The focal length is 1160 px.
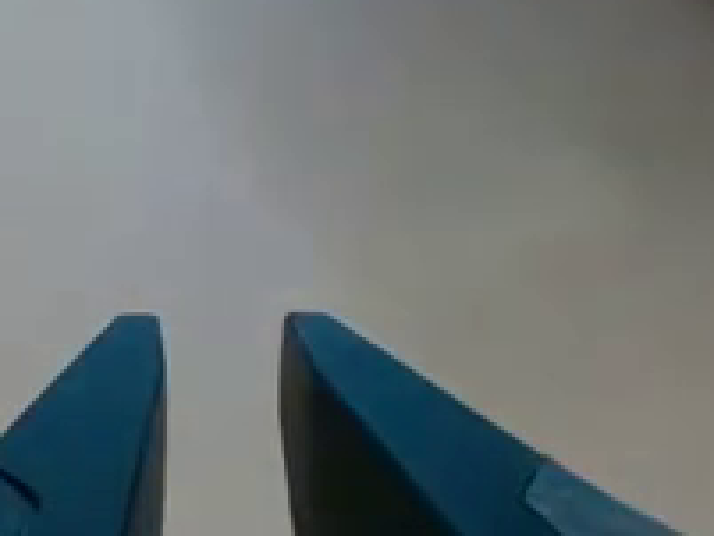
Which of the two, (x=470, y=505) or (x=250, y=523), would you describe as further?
(x=250, y=523)

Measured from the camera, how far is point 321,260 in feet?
1.16

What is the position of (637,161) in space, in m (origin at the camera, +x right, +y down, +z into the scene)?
(0.080, -0.032, 0.358)

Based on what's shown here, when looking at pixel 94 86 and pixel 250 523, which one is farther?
pixel 94 86

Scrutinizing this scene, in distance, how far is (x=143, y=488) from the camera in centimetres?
7.7

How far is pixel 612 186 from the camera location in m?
0.35

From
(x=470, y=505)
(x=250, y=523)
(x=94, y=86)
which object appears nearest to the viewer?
(x=470, y=505)

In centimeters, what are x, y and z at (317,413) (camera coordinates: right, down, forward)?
(-0.4, 1.2, 9.4)

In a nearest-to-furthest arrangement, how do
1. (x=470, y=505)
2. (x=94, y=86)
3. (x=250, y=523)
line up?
(x=470, y=505) < (x=250, y=523) < (x=94, y=86)

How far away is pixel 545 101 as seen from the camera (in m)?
0.37

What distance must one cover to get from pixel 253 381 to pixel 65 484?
0.27 metres

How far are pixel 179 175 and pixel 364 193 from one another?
6.1cm

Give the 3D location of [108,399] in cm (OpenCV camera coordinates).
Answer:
(-1.8, 1.0, 8.3)

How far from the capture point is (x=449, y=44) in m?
0.39

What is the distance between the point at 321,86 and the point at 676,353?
0.449ft

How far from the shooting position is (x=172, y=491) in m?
0.32

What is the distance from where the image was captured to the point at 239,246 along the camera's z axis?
1.174ft

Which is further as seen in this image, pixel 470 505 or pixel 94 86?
pixel 94 86

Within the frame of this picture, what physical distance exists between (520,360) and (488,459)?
25.6cm

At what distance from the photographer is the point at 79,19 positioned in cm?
41.1

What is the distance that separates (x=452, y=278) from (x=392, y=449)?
0.877 ft

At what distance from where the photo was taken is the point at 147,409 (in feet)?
0.27

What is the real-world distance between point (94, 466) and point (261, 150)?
30.6 cm
